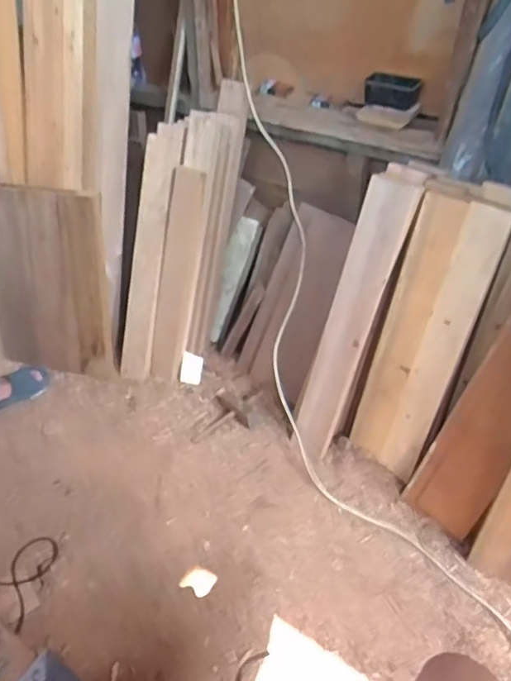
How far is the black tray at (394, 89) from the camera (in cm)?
156.6
